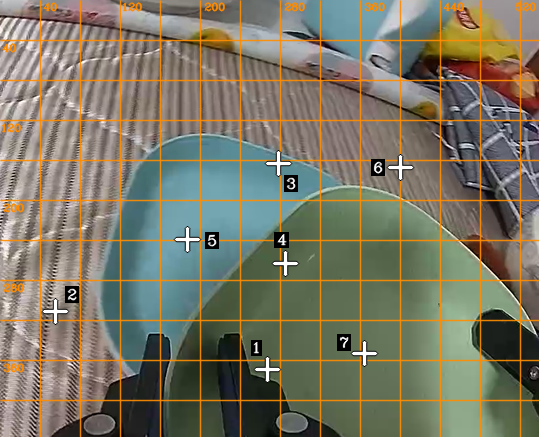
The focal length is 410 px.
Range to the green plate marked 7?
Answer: Maybe 16.1 cm.
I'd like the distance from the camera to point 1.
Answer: Close to 13.9 cm.
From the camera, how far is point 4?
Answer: It's about 14.5 cm away.
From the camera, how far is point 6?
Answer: Approximately 35.6 cm.
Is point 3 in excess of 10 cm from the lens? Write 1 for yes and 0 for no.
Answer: 1
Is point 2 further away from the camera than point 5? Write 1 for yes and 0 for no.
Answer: 0
